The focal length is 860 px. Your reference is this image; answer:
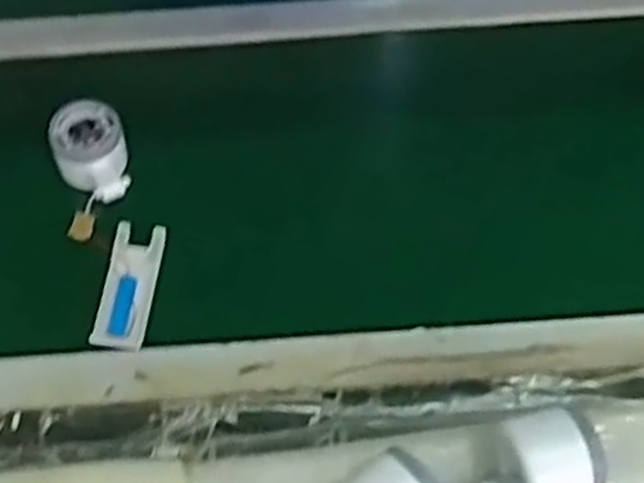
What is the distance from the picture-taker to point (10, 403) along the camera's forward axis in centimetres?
61.3

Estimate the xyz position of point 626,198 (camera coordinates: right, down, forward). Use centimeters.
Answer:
(25.5, -3.7, 76.4)

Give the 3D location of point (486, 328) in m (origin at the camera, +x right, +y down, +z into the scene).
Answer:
(0.122, 0.066, 0.670)

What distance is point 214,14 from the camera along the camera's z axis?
85.6 centimetres

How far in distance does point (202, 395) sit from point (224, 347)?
42 mm

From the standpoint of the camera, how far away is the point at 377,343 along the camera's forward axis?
0.662 meters

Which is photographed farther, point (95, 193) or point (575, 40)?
point (575, 40)

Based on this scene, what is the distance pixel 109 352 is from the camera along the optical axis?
639mm

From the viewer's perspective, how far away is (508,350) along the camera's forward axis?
657 millimetres

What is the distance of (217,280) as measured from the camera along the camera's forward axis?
2.846 feet

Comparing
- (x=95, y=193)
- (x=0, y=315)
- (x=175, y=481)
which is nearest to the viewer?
(x=175, y=481)

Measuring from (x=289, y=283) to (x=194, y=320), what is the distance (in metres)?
0.105

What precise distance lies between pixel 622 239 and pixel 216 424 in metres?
0.381

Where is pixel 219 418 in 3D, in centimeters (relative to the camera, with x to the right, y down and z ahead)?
(-7.7, 12.8, 62.0)

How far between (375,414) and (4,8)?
2.139 feet

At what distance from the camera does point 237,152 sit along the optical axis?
2.825 ft

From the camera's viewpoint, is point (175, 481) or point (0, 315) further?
point (0, 315)

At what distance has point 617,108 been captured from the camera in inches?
30.75

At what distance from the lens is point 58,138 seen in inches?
26.67

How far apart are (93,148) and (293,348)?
22.9 cm

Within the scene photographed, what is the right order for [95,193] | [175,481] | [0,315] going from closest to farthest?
1. [175,481]
2. [95,193]
3. [0,315]

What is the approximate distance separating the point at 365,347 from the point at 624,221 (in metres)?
0.262
